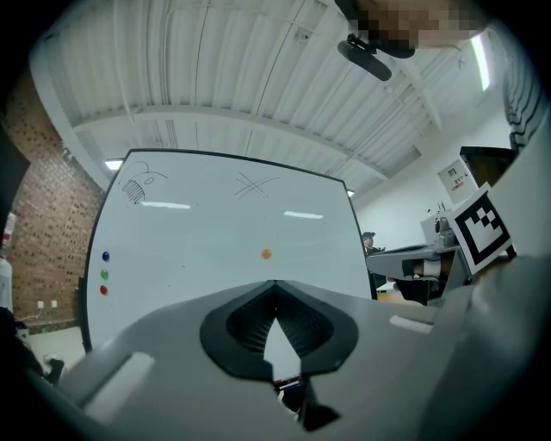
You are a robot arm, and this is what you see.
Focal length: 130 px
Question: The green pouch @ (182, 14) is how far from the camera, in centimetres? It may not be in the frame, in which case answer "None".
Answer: None

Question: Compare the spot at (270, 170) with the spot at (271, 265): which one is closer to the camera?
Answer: The spot at (271, 265)

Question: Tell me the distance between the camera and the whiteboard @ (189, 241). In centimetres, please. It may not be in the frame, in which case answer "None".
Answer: Approximately 34.9 cm

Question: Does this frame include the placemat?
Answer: No

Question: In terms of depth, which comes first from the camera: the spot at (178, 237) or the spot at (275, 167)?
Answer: The spot at (178, 237)

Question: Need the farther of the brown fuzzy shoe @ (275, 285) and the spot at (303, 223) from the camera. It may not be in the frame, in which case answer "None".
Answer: None

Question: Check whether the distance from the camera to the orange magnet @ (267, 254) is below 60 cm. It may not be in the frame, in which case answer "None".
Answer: Yes

